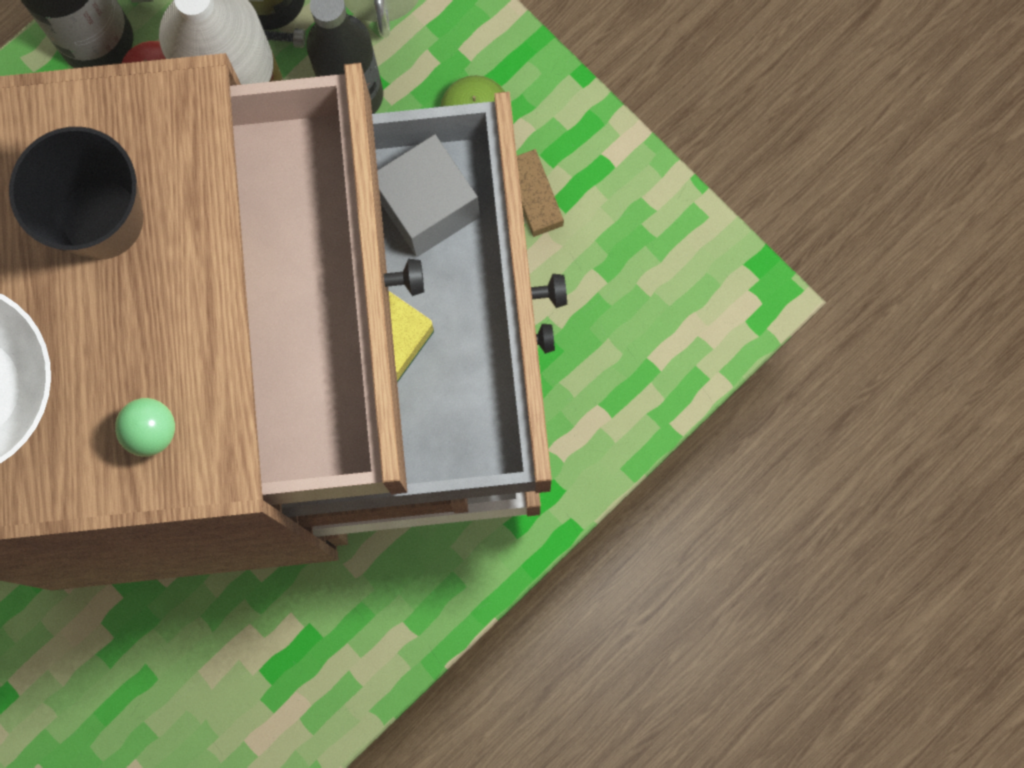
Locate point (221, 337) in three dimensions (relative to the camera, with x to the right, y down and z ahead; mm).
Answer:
(-203, -32, 1207)

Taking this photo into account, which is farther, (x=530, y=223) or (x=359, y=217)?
(x=530, y=223)

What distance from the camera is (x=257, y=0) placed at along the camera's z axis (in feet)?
5.487

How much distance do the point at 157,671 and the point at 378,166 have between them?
551 mm

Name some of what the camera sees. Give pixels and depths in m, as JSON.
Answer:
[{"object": "cup", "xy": [77, 193], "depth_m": 1.222}, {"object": "bottle", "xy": [342, 46], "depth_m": 1.563}]

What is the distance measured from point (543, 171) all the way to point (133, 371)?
0.607 m

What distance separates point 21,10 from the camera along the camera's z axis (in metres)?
2.529

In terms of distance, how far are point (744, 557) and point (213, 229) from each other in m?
1.325

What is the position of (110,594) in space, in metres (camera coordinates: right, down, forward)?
(-0.383, 0.201, 1.654)

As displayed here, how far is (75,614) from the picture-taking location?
5.416 ft

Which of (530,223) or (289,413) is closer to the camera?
(289,413)

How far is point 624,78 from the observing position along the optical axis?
2.503 m

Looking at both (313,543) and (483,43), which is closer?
(313,543)

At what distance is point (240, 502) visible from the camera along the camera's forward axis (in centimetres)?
118.7

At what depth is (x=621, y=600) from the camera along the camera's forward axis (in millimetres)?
2375

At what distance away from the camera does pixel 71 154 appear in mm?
1182

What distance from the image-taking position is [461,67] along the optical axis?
5.708ft

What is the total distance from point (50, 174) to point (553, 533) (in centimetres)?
65.8
